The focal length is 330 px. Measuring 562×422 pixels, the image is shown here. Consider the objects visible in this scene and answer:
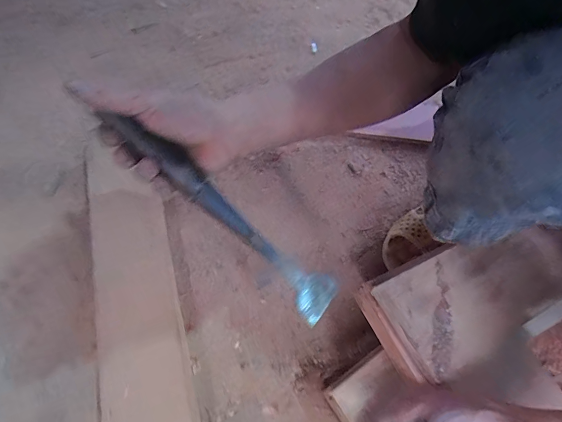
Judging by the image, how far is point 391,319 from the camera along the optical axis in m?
0.363

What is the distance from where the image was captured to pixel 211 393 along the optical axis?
0.437 m

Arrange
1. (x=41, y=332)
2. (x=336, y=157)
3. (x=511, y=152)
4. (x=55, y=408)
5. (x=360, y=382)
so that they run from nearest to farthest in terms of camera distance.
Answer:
(x=511, y=152), (x=360, y=382), (x=55, y=408), (x=41, y=332), (x=336, y=157)

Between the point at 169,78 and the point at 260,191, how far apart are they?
33.3 cm

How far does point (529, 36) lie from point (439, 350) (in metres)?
0.283

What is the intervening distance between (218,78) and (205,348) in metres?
0.553

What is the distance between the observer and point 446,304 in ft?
1.208

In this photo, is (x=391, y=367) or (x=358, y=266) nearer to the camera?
(x=391, y=367)

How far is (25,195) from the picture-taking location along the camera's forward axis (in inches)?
22.97

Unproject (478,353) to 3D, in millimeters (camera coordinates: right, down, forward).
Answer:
(204, 147, 345)

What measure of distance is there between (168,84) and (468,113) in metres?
0.636

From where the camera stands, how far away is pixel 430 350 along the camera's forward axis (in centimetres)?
33.9

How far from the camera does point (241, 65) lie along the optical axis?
29.79 inches

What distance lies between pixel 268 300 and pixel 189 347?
12.7 cm

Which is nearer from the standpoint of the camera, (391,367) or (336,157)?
(391,367)

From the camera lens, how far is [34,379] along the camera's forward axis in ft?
1.464

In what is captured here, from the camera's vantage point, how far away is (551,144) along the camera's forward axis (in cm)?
17.4

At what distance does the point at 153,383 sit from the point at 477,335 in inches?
15.23

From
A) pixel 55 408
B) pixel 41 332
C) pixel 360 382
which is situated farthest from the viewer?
pixel 41 332

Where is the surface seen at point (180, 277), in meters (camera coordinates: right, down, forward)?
(-0.154, 0.101, 0.510)

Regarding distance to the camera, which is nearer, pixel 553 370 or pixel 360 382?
pixel 360 382

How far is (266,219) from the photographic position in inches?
22.65

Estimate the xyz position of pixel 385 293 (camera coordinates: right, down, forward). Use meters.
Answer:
(0.116, 0.091, 0.372)
